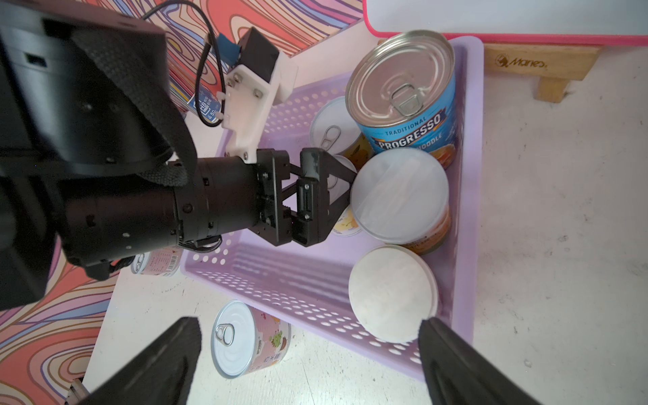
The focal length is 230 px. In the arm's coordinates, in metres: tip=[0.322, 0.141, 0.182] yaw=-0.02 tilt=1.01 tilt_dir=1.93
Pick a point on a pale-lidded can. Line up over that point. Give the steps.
Pale-lidded can: at (393, 290)
Going straight down, the gripper lands at: (380, 325)
Gap right in the image ≈ 0.013 m
Gap up in the image ≈ 0.022 m
Image right, in the arm's axes = (cos(yaw), sin(yaw)) = (cos(-0.02), sin(-0.02)) = (1.000, -0.020)
Image up, in the arm's axes = (-sin(yaw), cos(yaw)) = (0.020, 1.000)
Move = gap right × image right + gap up × image up = 0.013 × (1.000, -0.020) + 0.022 × (0.020, 1.000) = (0.013, 0.022) m
Goal = tip + move = (0.322, 0.141) + (0.013, 0.022) = (0.335, 0.163) m
Length of the move = √(0.013² + 0.022²) = 0.026 m
Already lined up (within 0.02 m)? 0.026 ≥ 0.02, so no
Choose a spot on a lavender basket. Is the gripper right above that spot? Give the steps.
Lavender basket: at (280, 280)
Going straight down, the gripper lands at: (380, 325)
Gap right in the image ≈ -0.162 m
Gap up in the image ≈ 0.049 m
Image right, in the arm's axes = (cos(yaw), sin(yaw)) = (cos(-0.02), sin(-0.02)) = (1.000, -0.020)
Image up, in the arm's axes = (-sin(yaw), cos(yaw)) = (0.020, 1.000)
Move = gap right × image right + gap up × image up = -0.162 × (1.000, -0.020) + 0.049 × (0.020, 1.000) = (-0.161, 0.052) m
Goal = tip + move = (0.322, 0.141) + (-0.161, 0.052) = (0.161, 0.193) m
Length of the move = √((-0.161)² + 0.052²) = 0.169 m
Lined up (within 0.02 m)? 0.169 ≥ 0.02, so no
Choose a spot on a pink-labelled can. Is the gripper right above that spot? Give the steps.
Pink-labelled can: at (245, 340)
Going straight down, the gripper lands at: (380, 325)
Gap right in the image ≈ -0.159 m
Gap up in the image ≈ -0.018 m
Image right, in the arm's axes = (cos(yaw), sin(yaw)) = (cos(-0.02), sin(-0.02)) = (1.000, -0.020)
Image up, in the arm's axes = (-sin(yaw), cos(yaw)) = (0.020, 1.000)
Move = gap right × image right + gap up × image up = -0.159 × (1.000, -0.020) + (-0.018) × (0.020, 1.000) = (-0.159, -0.015) m
Goal = tip + move = (0.322, 0.141) + (-0.159, -0.015) = (0.163, 0.126) m
Length of the move = √((-0.159)² + (-0.015)²) = 0.160 m
Lined up (within 0.02 m)? 0.160 ≥ 0.02, so no
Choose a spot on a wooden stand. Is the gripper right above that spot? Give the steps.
Wooden stand: at (539, 67)
Going straight down, the gripper lands at: (380, 325)
Gap right in the image ≈ 0.152 m
Gap up in the image ≈ 0.183 m
Image right, in the arm's axes = (cos(yaw), sin(yaw)) = (cos(-0.02), sin(-0.02)) = (1.000, -0.020)
Image up, in the arm's axes = (-sin(yaw), cos(yaw)) = (0.020, 1.000)
Move = gap right × image right + gap up × image up = 0.152 × (1.000, -0.020) + 0.183 × (0.020, 1.000) = (0.156, 0.180) m
Goal = tip + move = (0.322, 0.141) + (0.156, 0.180) = (0.478, 0.321) m
Length of the move = √(0.156² + 0.180²) = 0.238 m
Lined up (within 0.02 m)? 0.238 ≥ 0.02, so no
